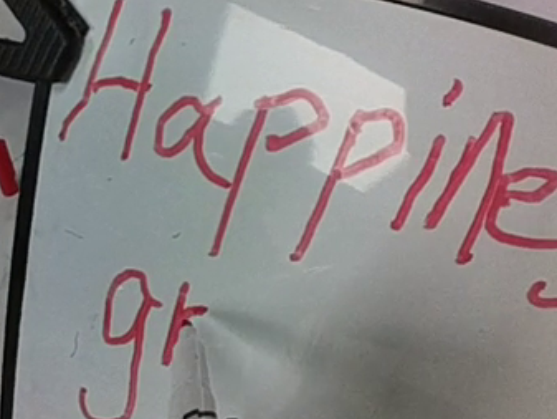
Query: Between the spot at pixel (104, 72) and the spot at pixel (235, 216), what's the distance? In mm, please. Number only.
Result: 54
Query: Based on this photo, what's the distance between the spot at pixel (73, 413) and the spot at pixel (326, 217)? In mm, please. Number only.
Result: 112
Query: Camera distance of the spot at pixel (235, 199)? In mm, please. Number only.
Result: 146
